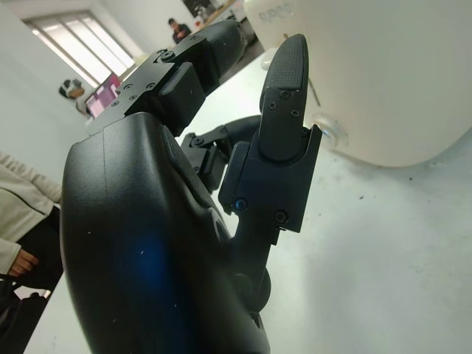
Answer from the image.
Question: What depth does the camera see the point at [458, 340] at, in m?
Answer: About 0.096 meters from the camera.

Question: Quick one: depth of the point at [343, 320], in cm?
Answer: That's 13.0 centimeters.

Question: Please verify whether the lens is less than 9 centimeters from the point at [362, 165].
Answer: nope

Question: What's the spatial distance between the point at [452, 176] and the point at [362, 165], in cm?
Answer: I get 5.8 centimeters.

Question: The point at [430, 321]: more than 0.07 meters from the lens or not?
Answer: yep

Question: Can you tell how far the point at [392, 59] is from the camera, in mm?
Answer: I'd estimate 114 millimeters.

